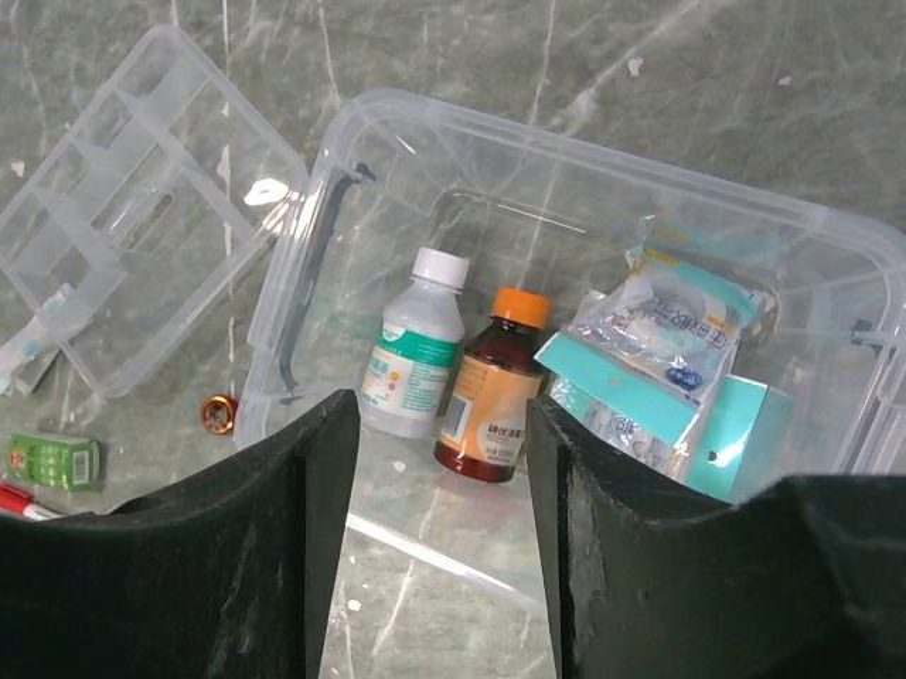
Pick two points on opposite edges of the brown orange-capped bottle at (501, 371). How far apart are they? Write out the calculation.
True size ≈ 9.8 cm
Opposite edges: (470, 475), (526, 291)
Apparent size = √((526 - 470)² + (475 - 291)²) = 192 px
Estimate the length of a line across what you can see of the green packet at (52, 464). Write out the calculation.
True size ≈ 3.5 cm
Opposite edges: (49, 486), (57, 434)
Apparent size = √((57 - 49)² + (486 - 434)²) = 53 px
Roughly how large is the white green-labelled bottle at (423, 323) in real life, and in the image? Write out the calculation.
True size ≈ 9.8 cm
Opposite edges: (389, 432), (445, 253)
Apparent size = √((445 - 389)² + (432 - 253)²) = 188 px
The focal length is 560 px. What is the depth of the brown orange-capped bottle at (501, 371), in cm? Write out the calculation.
Distance from the camera = focal length × true size / apparent size = 560 × 9.8 / 192 = 28.6 cm
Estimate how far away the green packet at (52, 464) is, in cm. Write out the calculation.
Distance from the camera = focal length × true size / apparent size = 560 × 3.5 / 53 = 37.0 cm
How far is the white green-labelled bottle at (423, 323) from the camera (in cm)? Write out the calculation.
Distance from the camera = focal length × true size / apparent size = 560 × 9.8 / 188 = 29.2 cm
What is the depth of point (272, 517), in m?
0.082
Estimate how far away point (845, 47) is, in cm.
28.0
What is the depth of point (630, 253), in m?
0.304
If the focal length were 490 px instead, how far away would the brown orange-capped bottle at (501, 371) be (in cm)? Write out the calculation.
Distance from the camera = focal length × true size / apparent size = 490 × 9.8 / 192 = 25.0 cm
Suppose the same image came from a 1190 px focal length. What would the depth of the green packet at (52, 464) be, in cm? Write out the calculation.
Distance from the camera = focal length × true size / apparent size = 1190 × 3.5 / 53 = 78.6 cm
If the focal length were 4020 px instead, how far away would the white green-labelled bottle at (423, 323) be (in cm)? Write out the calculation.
Distance from the camera = focal length × true size / apparent size = 4020 × 9.8 / 188 = 209.6 cm
